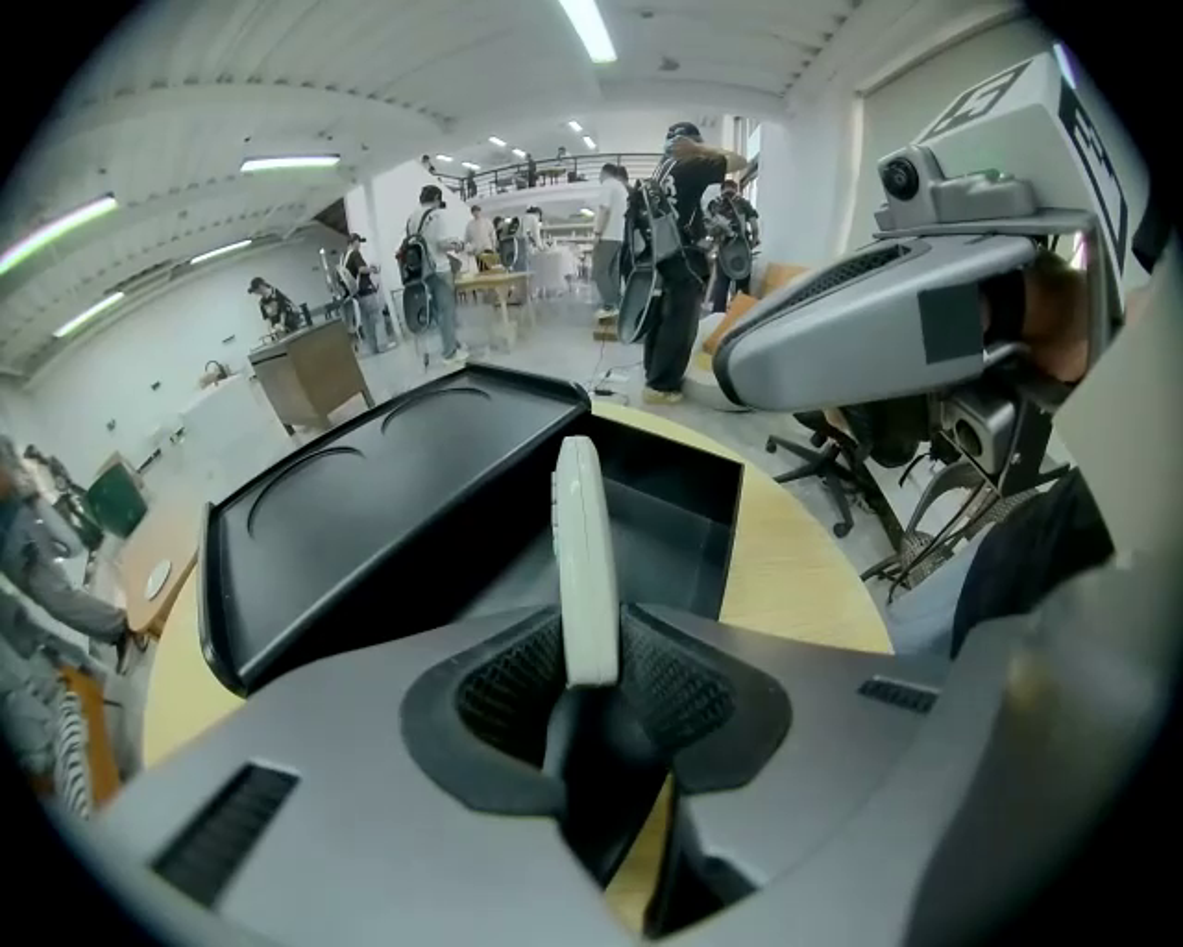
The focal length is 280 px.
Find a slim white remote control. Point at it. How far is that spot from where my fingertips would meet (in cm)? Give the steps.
Where the fingertips would meet: pixel (608, 600), depth: about 11.0 cm
Slim white remote control: pixel (585, 553), depth: about 10.5 cm
Forward = object depth - fingertip depth = 10.5 - 11.0 = -0.5 cm
Right of the fingertips: about -0.9 cm
Down from the fingertips: about -2.2 cm
Distance = sqrt(forward^2 + right^2 + down^2) = sqrt((-0.5)^2 + (-0.9)^2 + (-2.2)^2) = 2.4 cm
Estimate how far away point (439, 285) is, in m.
2.01
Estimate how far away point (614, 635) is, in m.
0.10
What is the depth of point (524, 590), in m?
0.17
